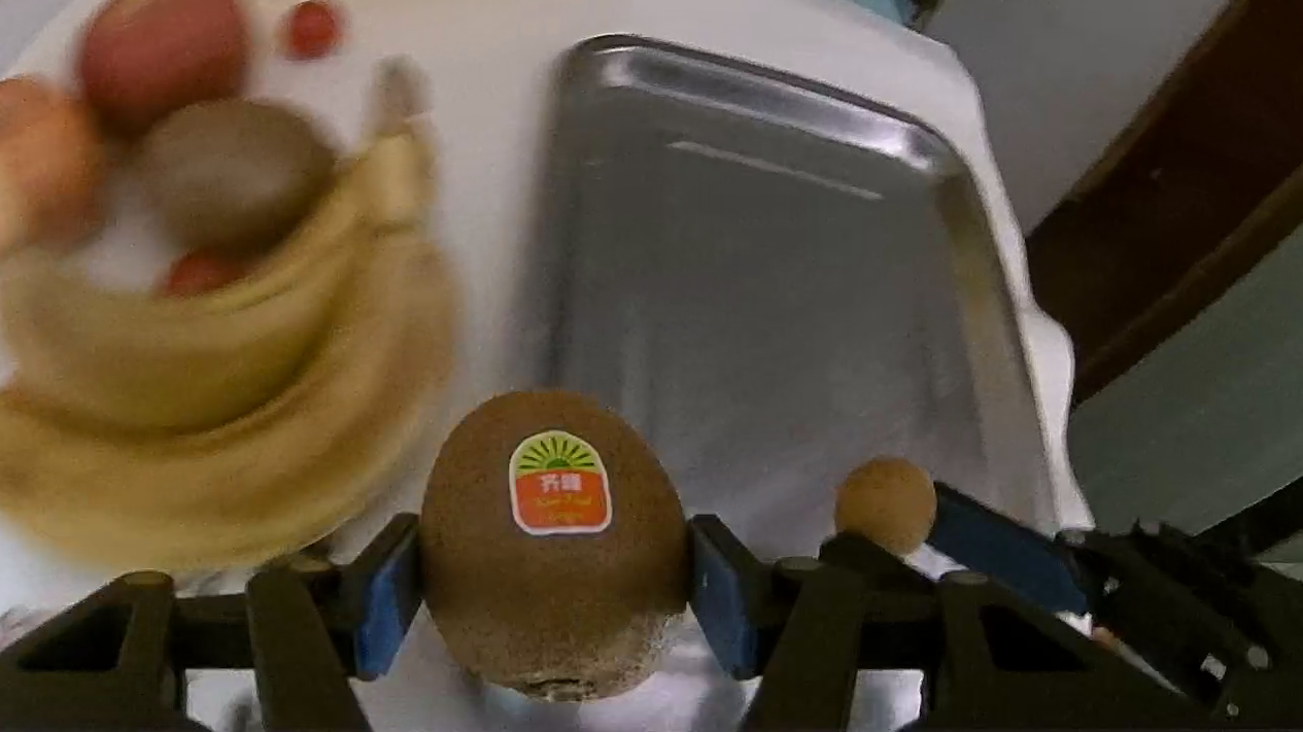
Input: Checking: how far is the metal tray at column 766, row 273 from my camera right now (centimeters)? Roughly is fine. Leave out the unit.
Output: 28
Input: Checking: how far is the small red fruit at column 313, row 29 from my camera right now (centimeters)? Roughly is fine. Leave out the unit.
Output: 28
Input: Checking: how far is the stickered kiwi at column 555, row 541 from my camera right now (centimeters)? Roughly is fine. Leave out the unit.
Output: 12
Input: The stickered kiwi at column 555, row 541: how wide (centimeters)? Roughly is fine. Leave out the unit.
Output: 5
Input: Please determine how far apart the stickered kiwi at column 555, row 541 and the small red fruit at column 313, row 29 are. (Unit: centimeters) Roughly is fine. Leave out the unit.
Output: 24
